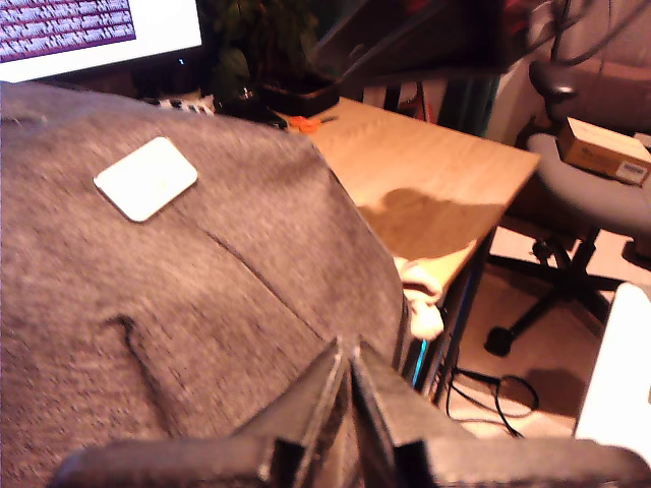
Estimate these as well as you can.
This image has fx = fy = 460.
> which is nearer, the tabletop at (447, 172) or the socks at (422, 294)
the socks
> In the actual world, the tabletop at (447, 172) is how far from the socks at (422, 294)?
12.8 inches
> Does pixel (73, 15) lie beyond 27 inches of the camera?
no
> Which one is less deep in the scene, pixel (313, 77) or pixel (588, 146)?
pixel (313, 77)
> Pixel (433, 137): how much farther than pixel (363, 169)?
4.3 inches
> I want to know how far pixel (476, 215) is from the camera.
23.0 inches
